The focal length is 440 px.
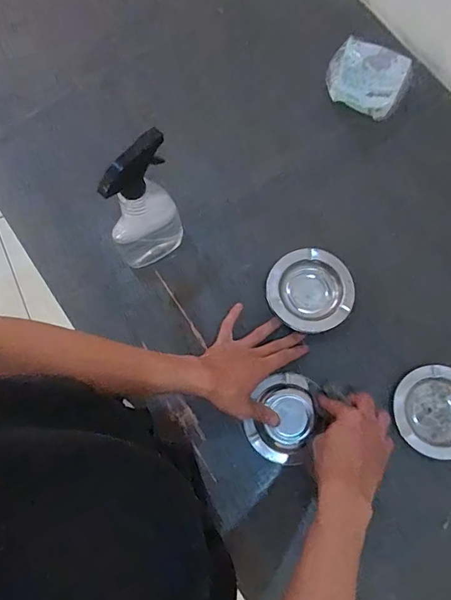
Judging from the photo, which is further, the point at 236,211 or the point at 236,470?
the point at 236,211

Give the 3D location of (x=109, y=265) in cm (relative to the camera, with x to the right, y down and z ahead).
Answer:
(-17.1, -5.1, 64.1)

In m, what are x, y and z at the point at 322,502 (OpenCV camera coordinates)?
(0.100, 0.208, 0.450)

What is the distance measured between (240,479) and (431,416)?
27.3 cm

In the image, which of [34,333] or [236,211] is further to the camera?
[236,211]

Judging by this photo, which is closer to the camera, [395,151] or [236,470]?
[236,470]

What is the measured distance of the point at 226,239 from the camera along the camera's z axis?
0.664 metres

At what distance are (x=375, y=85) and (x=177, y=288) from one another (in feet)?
1.390

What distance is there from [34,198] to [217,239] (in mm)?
288

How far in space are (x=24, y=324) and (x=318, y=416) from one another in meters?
0.382

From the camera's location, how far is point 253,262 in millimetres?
654

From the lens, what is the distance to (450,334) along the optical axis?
2.038ft

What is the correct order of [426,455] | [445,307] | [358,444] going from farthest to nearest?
[445,307] → [426,455] → [358,444]

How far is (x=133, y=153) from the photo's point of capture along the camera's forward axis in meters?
0.450

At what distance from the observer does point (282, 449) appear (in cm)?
58.0

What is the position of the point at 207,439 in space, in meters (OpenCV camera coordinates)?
(-0.024, 0.190, 0.594)

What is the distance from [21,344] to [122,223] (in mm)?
230

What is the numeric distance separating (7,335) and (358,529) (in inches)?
14.77

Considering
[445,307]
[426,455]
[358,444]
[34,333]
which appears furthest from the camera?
[445,307]

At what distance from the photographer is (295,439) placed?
1.886 ft

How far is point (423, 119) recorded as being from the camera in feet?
2.285

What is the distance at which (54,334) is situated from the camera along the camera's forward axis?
39.8cm

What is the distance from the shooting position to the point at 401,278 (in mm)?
670
